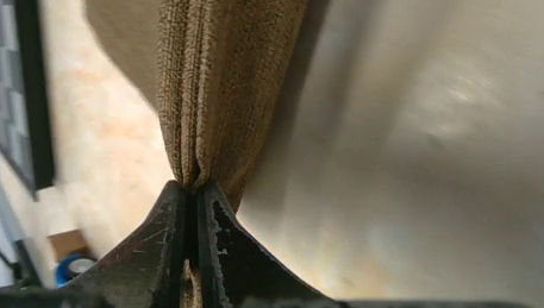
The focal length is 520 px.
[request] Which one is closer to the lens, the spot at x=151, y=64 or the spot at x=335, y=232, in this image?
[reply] the spot at x=335, y=232
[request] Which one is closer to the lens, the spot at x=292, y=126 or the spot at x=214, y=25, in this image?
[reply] the spot at x=214, y=25
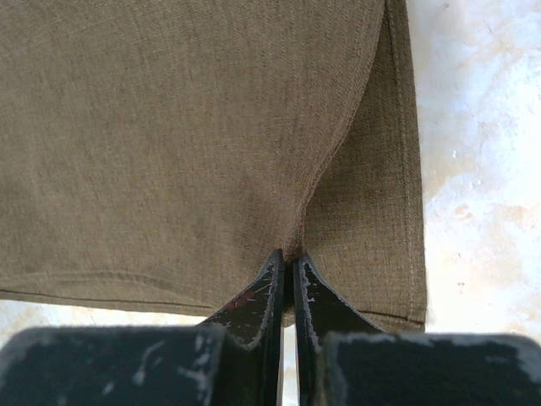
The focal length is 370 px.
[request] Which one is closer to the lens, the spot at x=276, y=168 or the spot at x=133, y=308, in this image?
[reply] the spot at x=276, y=168
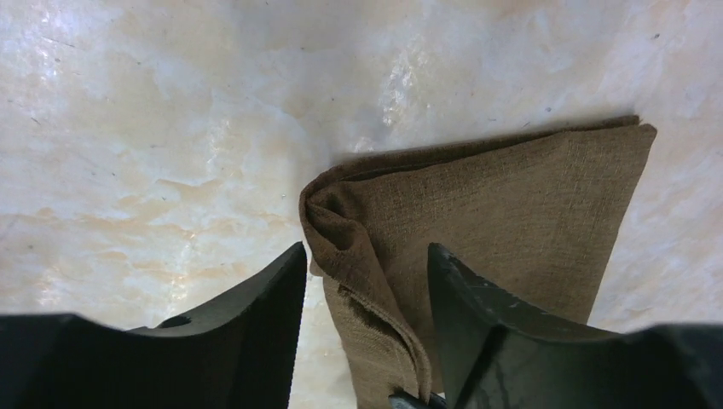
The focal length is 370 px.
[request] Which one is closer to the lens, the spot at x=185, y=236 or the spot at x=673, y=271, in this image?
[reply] the spot at x=185, y=236
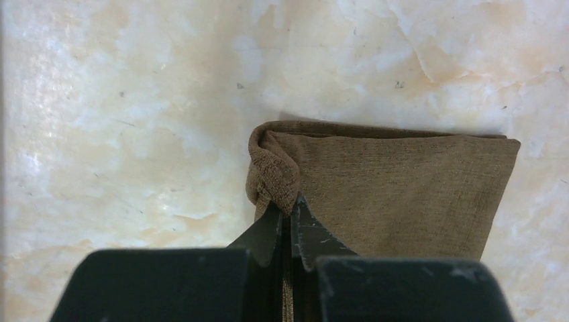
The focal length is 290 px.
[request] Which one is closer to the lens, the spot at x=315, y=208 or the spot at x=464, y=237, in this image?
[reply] the spot at x=315, y=208
